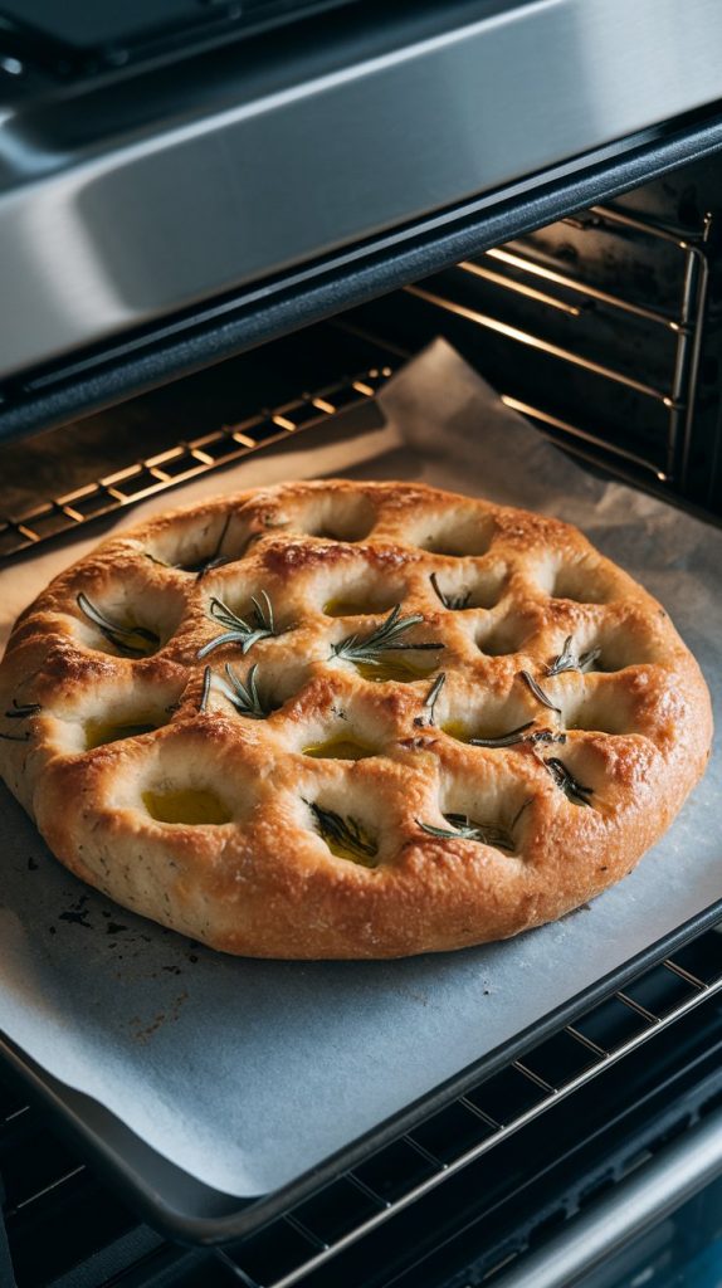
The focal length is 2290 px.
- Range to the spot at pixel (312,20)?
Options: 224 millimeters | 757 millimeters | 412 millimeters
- 757 millimeters
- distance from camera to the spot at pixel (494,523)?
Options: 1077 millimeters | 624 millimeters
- 1077 millimeters
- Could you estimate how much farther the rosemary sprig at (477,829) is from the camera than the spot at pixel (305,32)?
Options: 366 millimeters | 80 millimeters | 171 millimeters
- 171 millimeters
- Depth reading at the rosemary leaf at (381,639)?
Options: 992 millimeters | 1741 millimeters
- 992 millimeters
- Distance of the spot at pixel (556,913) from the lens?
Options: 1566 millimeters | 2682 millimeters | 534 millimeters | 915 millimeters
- 915 millimeters
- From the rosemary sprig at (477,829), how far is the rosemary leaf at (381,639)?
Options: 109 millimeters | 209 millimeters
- 109 millimeters
